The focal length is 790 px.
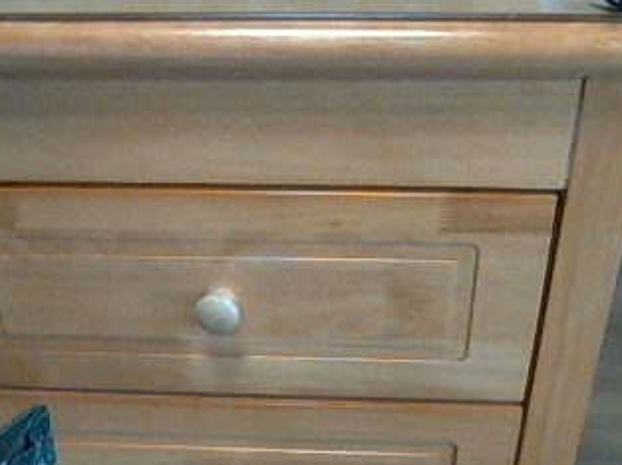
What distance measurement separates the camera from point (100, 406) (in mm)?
511

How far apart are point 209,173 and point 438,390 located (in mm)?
199

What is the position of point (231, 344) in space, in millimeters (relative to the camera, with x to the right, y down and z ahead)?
(-48, 68, 480)

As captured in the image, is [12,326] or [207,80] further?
[12,326]

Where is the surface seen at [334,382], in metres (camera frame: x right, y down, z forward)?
(0.015, 0.093, 0.491)

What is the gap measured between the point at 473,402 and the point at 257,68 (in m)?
0.255

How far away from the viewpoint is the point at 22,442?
0.291ft

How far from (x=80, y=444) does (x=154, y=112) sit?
25.3 centimetres

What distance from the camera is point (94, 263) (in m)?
0.453

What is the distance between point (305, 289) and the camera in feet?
1.494

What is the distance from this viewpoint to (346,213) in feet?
1.405

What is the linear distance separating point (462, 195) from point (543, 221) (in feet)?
0.154

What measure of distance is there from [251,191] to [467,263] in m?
0.126

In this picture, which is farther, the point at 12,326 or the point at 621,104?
the point at 12,326

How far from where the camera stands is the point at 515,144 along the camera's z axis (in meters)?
0.401

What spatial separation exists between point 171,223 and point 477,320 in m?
0.184

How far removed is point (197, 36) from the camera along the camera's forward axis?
1.217 ft

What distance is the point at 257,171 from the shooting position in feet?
1.367

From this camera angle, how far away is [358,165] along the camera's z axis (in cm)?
41.2

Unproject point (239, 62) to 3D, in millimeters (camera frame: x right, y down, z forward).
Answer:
(-34, -80, 376)
